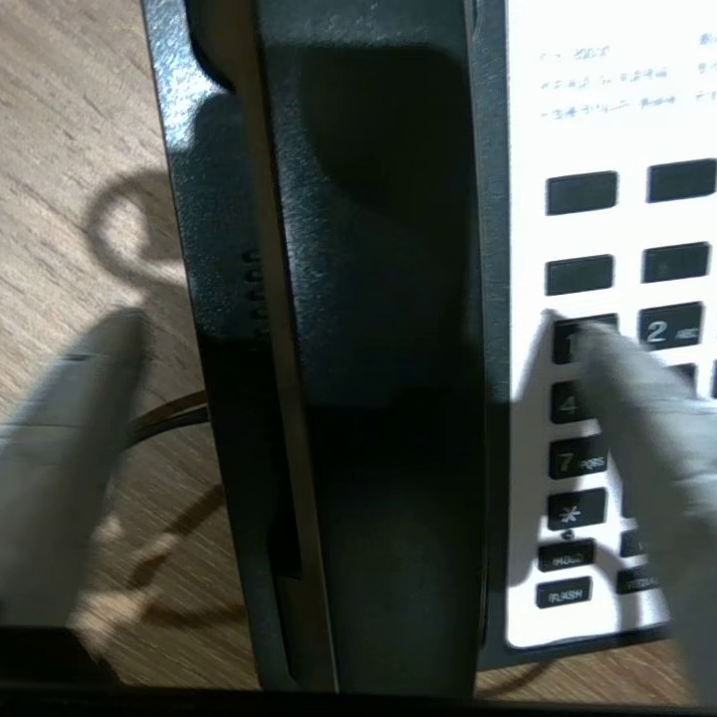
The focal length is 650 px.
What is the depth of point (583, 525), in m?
0.164
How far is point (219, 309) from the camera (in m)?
0.134
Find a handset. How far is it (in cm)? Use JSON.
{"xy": [380, 298], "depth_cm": 11.6}
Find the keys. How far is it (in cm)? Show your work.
Location: (668, 328)
Endpoints: (639, 331), (700, 323)
Size in pixels = √((700 − 639)² + (331 − 323)²) = 62 px
Real size ≈ 1.4 cm
Distance = focal length × real size ÷ size in pixels = 650 × 1.4 ÷ 62 = 14.7 cm
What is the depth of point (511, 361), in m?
0.148
